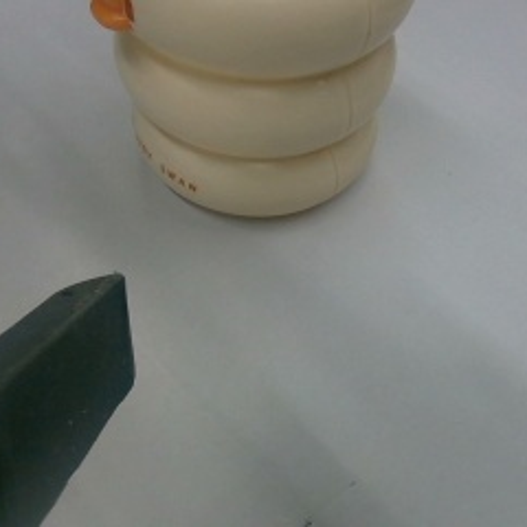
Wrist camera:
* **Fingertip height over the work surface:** 5.8 cm
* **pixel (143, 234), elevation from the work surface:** 0.0 cm
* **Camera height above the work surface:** 15.6 cm
